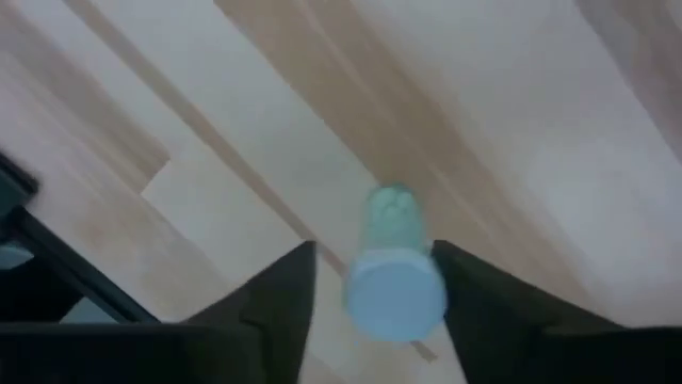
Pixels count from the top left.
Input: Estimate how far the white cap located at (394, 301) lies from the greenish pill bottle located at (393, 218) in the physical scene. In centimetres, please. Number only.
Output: 3.3
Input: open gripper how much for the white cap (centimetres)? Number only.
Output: 2.6
